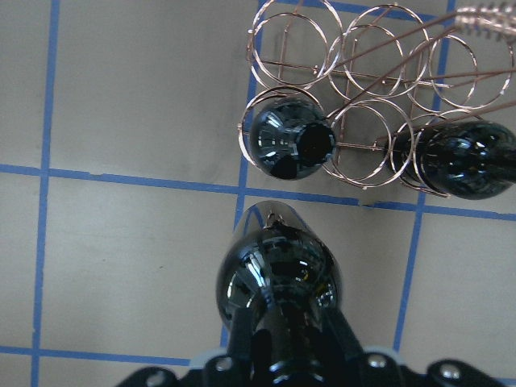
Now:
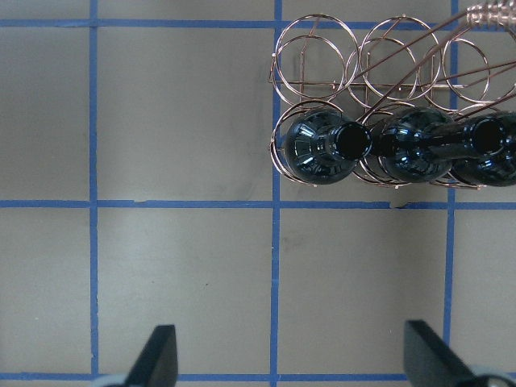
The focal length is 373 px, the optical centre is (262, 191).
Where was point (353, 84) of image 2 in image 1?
[336, 71]
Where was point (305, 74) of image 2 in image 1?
[287, 55]
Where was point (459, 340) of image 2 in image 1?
[411, 342]
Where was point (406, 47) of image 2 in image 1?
[396, 40]
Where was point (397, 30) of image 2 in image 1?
[389, 18]
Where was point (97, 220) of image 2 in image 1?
[47, 190]
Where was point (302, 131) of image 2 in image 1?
[269, 121]
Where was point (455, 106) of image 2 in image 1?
[437, 107]
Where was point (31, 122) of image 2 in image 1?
out of view
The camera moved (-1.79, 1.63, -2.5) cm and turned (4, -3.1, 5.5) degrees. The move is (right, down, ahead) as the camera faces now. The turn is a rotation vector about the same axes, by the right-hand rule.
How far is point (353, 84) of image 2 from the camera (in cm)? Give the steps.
In image 1: (336, 71)
Lens distortion: small
Corrected for the turn = (336, 71) rotated by (-4, 3.1, -5.5) degrees = (345, 91)
Parallax in x = 345 - 353 = -8 px, too small to triangulate
Depth by eye ≈ 49.3 cm
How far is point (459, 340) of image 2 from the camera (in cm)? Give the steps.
In image 1: (411, 342)
Lens distortion: small
Corrected for the turn = (411, 342) rotated by (-4, 3.1, -5.5) degrees = (456, 360)
Parallax in y = 360 - 340 = 20 px
Pixels from centre = 360 - 191 = 169 px
Depth = (focal length × move down - pixels from centre × move ahead) / parallax = (373 × 1.63 - 169 × (-2.5)) / 20 = (607.99 - (-422.5)) / 20 = 1030.49 / 20 = 51.5 cm
